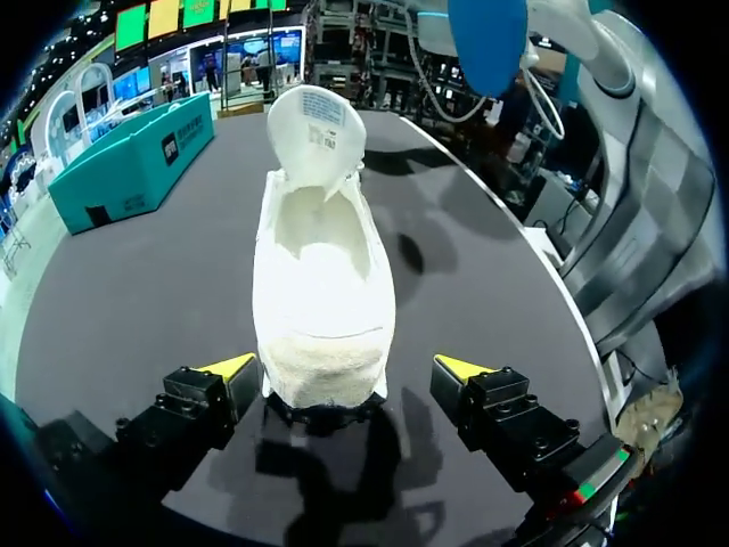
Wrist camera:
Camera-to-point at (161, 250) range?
23.5 cm.
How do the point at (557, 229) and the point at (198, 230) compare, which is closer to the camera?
The point at (198, 230).
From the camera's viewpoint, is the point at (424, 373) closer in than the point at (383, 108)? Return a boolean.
True
